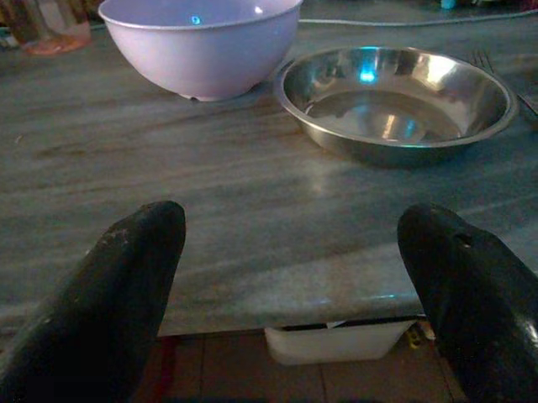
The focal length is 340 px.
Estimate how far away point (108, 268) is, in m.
0.063
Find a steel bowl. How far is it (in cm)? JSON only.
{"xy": [395, 100], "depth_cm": 23.9}
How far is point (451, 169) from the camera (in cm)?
18.8
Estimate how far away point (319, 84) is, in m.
0.244
